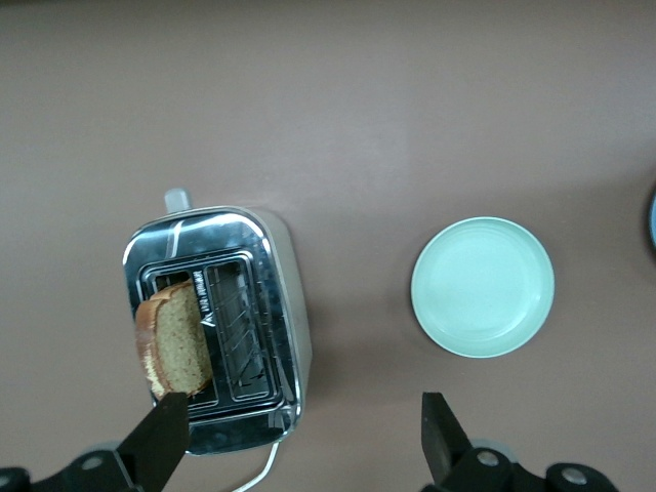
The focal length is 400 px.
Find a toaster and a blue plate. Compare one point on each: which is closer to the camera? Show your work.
Toaster: at (233, 250), depth ≈ 38.5 cm
Blue plate: at (482, 289), depth ≈ 56.4 cm
Compare the depths: 38.5 < 56.4
Answer: toaster
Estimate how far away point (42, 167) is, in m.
0.557
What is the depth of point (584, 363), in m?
0.579
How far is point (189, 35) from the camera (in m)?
0.541
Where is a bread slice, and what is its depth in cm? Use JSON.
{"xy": [171, 345], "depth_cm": 36.6}
